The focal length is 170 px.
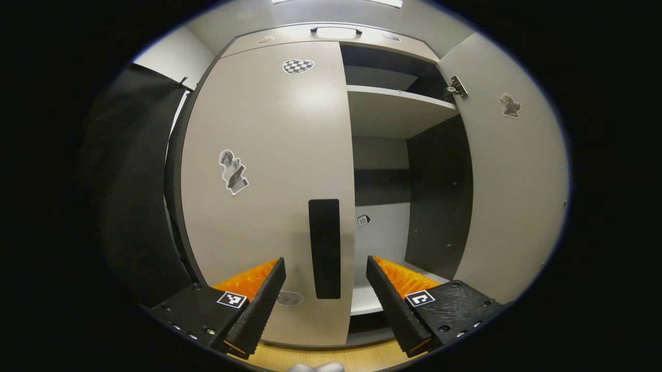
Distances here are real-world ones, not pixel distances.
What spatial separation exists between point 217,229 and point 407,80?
55.5cm

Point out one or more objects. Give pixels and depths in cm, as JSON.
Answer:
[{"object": "light shelf", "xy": [398, 109], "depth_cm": 25.8}, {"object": "dark vertical handle", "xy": [325, 248], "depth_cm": 17.4}]

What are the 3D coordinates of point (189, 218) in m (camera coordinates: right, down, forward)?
(-0.210, 0.051, 0.180)

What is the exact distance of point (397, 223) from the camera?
0.487 meters

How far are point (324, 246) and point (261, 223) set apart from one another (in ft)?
0.271

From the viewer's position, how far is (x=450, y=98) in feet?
0.711

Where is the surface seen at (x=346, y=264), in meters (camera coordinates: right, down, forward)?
(0.023, 0.114, 0.197)

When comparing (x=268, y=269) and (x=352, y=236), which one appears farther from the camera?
(x=352, y=236)

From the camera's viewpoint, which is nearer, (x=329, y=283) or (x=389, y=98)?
(x=329, y=283)

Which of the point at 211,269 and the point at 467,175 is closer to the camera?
the point at 211,269

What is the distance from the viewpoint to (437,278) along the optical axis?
0.285 m

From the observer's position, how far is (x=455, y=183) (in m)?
0.272

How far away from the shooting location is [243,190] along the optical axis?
7.36 inches

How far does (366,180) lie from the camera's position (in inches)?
18.74

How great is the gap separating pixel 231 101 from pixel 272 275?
258mm

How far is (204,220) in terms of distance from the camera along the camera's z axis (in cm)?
18.2

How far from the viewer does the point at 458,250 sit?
0.798ft

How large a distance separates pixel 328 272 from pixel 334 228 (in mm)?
64
